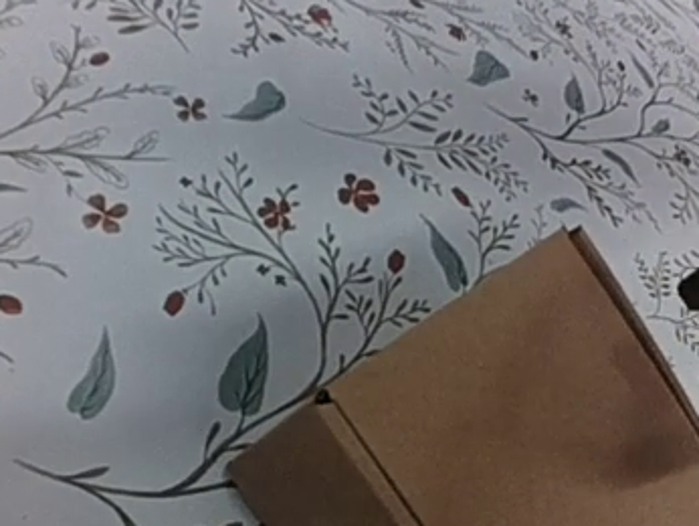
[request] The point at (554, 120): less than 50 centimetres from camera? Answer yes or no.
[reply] Yes.
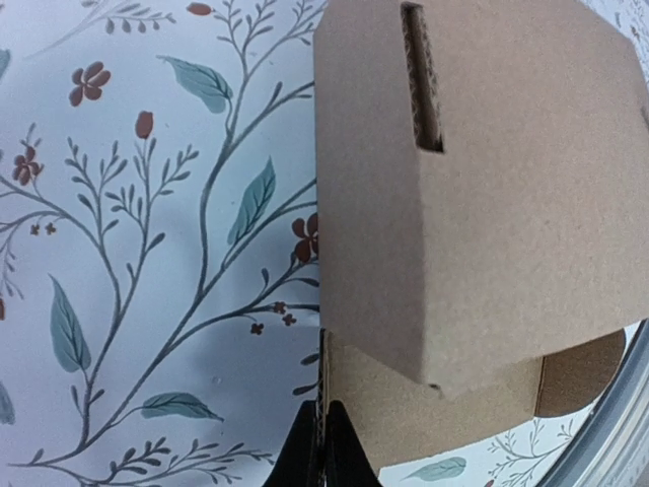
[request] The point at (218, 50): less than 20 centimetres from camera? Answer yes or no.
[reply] Yes.
